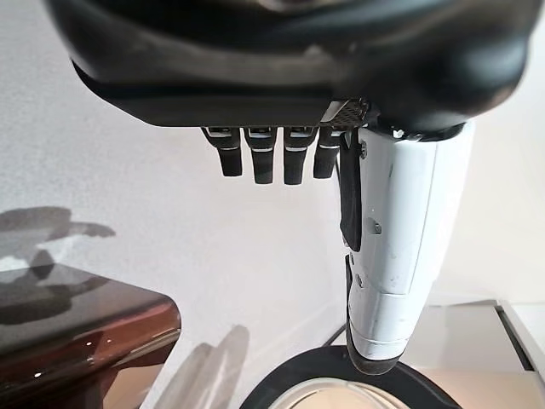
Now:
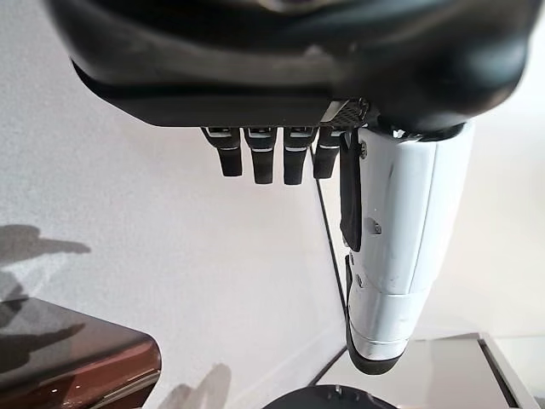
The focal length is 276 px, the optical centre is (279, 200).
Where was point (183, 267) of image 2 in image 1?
[200, 234]
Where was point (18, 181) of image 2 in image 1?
[33, 150]
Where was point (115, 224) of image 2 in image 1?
[131, 193]
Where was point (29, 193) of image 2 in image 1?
[45, 162]
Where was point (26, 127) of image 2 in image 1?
[36, 95]
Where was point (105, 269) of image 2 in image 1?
[125, 236]
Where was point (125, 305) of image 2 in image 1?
[146, 270]
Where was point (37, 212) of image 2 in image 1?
[54, 181]
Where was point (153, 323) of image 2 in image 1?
[174, 287]
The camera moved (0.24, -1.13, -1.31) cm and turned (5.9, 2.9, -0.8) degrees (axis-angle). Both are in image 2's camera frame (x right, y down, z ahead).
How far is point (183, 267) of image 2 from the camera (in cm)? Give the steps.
Match in image 1: (200, 234)
Lens distortion: small
Corrected for the turn = (200, 234) rotated by (-5.9, -2.9, 0.8) degrees = (182, 263)
Disparity in y = 263 − 267 = -4 px, too small to triangulate
Estimated depth ≈ 73.0 cm
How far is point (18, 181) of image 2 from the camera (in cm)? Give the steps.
Match in image 1: (33, 150)
Lens distortion: small
Corrected for the turn = (33, 150) rotated by (-5.9, -2.9, 0.8) degrees = (11, 174)
Disparity in x = 11 − 18 = -7 px, too small to triangulate
Estimated depth ≈ 48.1 cm
